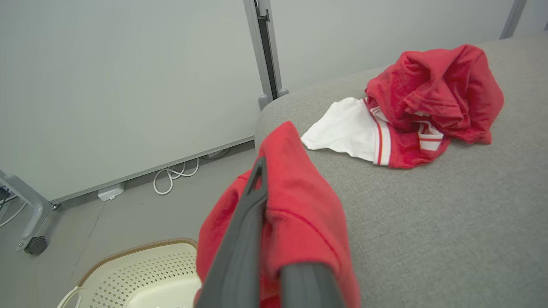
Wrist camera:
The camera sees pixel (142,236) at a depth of 68.6 cm.
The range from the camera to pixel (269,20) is 63.5 cm.
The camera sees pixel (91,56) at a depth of 56.3 cm.
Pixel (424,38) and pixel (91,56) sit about 113.7 cm from each other.
